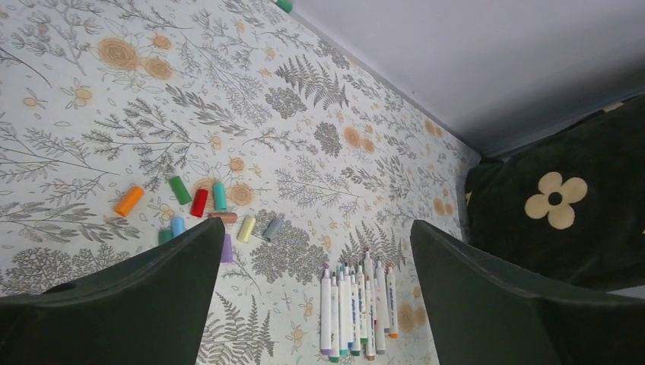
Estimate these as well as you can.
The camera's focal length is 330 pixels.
- What is the depth value of the surface at x=145, y=214?
- 12.8 in
- What is the depth value of the surface at x=87, y=288?
- 2.9 in
- What is the depth value of the surface at x=4, y=223?
- 10.1 in
- What is the depth value of the surface at x=600, y=36?
- 23.6 in
- What is the depth value of the surface at x=337, y=268?
- 18.3 in
